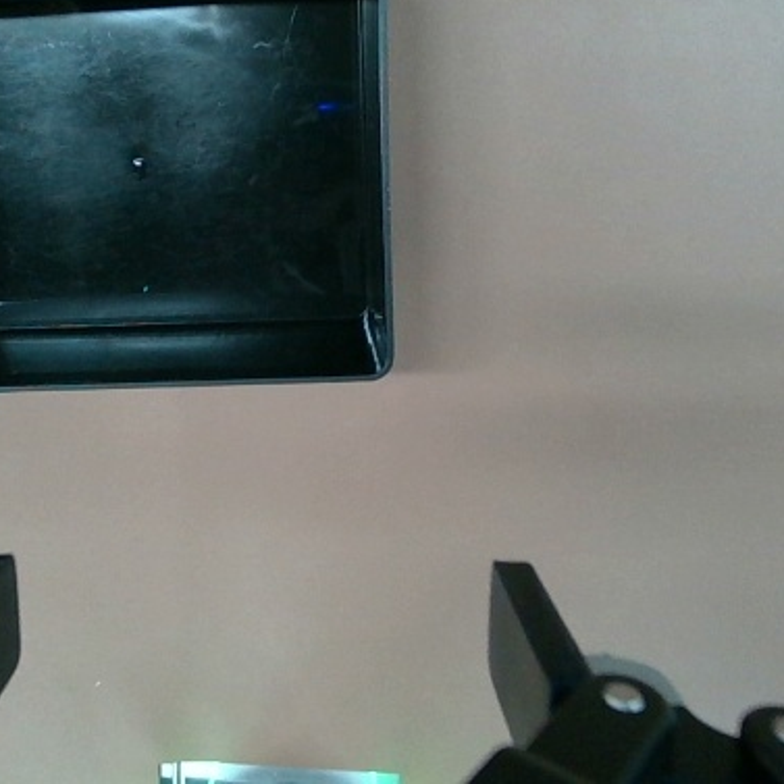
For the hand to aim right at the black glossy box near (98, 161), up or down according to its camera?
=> Up
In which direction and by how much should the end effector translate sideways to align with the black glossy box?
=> 13 centimeters left
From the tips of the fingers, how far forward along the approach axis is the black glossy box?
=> About 39 centimeters
